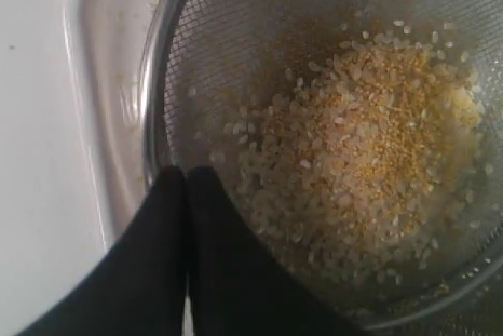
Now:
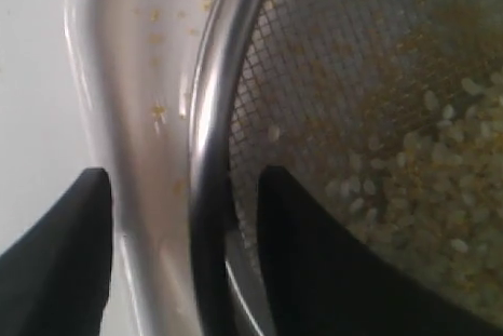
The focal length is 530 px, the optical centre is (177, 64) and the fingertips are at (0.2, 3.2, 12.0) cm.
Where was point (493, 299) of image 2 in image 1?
[327, 200]
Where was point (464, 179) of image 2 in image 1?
[308, 123]
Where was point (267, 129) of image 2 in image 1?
[188, 88]
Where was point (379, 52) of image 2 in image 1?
[261, 46]
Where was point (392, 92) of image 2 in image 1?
[268, 70]
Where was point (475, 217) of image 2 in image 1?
[314, 146]
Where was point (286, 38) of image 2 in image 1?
[202, 31]
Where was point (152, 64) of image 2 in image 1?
[117, 48]
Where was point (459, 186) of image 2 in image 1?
[305, 126]
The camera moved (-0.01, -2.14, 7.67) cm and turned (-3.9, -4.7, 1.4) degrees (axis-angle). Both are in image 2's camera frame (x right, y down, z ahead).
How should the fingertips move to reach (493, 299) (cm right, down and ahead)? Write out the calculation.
In image 1: (327, 200)
Lens distortion: small
Without the rotation = (327, 200) rotated by (3.9, 4.7, -1.4) degrees = (375, 161)
Disparity in y = 161 - 299 = -138 px
Pixels from centre = 161 - 64 = 97 px
Depth = (focal length · move down - pixels from centre · move ahead) / disparity = (530 · (-2.14) - 97 · 7.67) / (-138) = (-1134.2 - 743.99) / (-138) = -1878.19 / (-138) = 13.6 cm
Right of the camera = (x - centre x) · depth / focal length = (493 - 177) · 13.6 / 530 = 8.1 cm
Down from the camera = (y - centre y) · depth / focal length = (299 - 64) · 13.6 / 530 = 6.0 cm
Offset = (right, down, depth) - fingertips = (8.1, 6.0, 13.6) - (0.2, 3.2, 12.0) = (7.9, 2.8, 1.6) cm
If I closed now, would that point be between the fingertips? no
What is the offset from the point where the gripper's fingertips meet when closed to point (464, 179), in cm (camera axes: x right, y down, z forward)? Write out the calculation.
In image 1: (308, 123)
Lens distortion: small
Without the rotation = (308, 123) rotated by (3.9, 4.7, -1.4) degrees = (355, 84)
Disparity in x = 355 - 464 = -109 px
Pixels from centre = 355 - 177 = 178 px
Depth = (focal length · move right - pixels from centre · move ahead) / disparity = (530 · (-0.01) - 178 · 7.67) / (-109) = (-5.3 - 1365.26) / (-109) = -1370.56 / (-109) = 12.6 cm
Right of the camera = (x - centre x) · depth / focal length = (464 - 177) · 12.6 / 530 = 6.8 cm
Down from the camera = (y - centre y) · depth / focal length = (179 - 64) · 12.6 / 530 = 2.7 cm
Offset = (right, down, depth) - fingertips = (6.8, 2.7, 12.6) - (0.2, 3.2, 12.0) = (6.6, -0.5, 0.6) cm
If I closed now, would that point be between the fingertips? no
